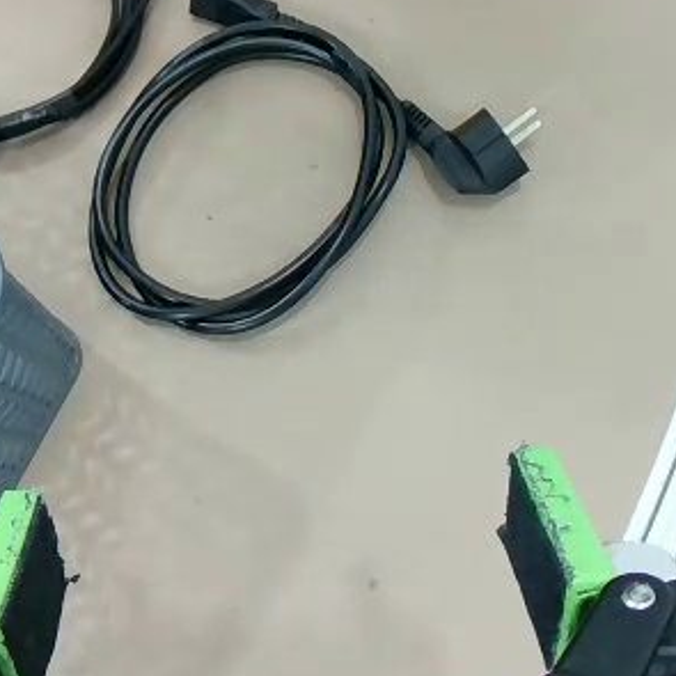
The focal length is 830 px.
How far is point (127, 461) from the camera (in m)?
0.365
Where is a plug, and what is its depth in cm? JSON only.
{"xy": [475, 154], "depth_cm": 36.9}
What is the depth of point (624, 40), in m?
0.412
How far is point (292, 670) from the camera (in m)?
0.332
